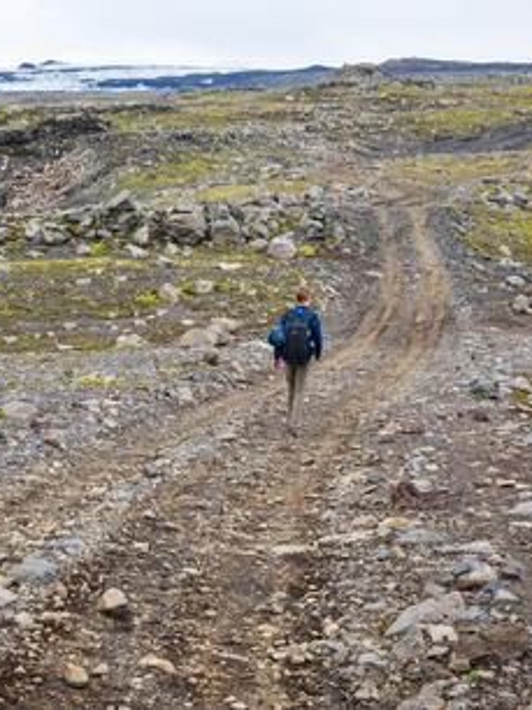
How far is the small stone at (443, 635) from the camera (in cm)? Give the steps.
Edge pixels: (426, 633), (457, 633)
True size ~ 27.5 cm
Apparent size = 457 - 426 = 31 px
Focal length ~ 1060 px
Depth = focal length * true size / apparent size = 1060 * 27.5 / 31 = 940.3 cm
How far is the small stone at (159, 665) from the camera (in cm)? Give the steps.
Edge pixels: (138, 661), (176, 672)
True size ~ 33.8 cm
Apparent size = sqrt((176 - 138)**2 + (672 - 661)**2) = 40 px
Depth = focal length * true size / apparent size = 1060 * 33.8 / 40 = 895.7 cm
